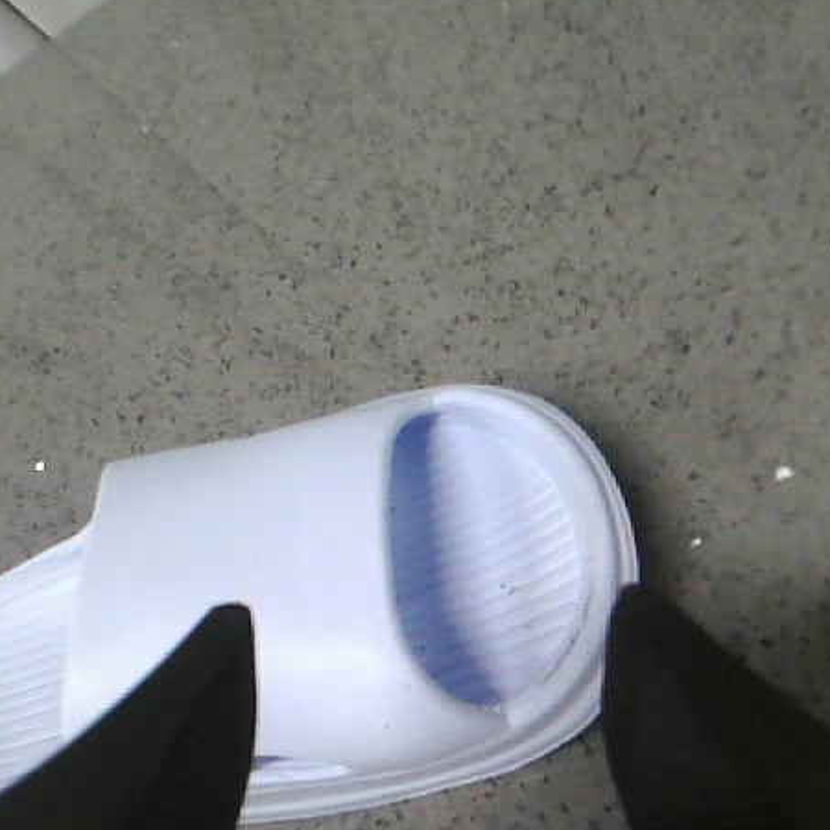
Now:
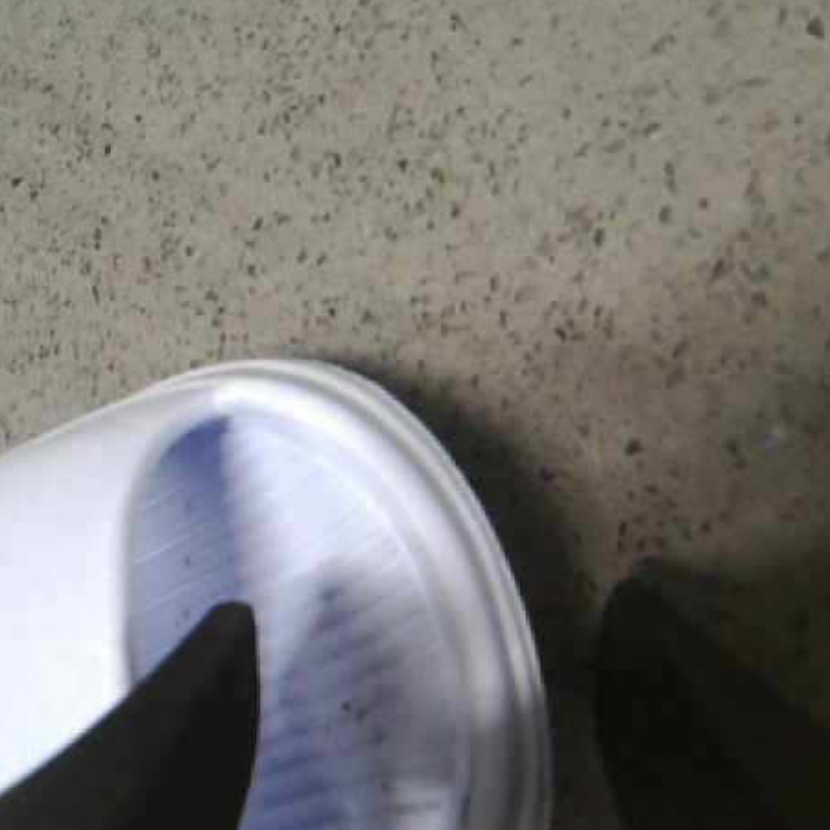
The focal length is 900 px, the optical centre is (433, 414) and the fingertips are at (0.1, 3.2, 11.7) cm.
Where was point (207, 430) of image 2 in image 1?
[424, 421]
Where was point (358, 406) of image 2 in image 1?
[531, 406]
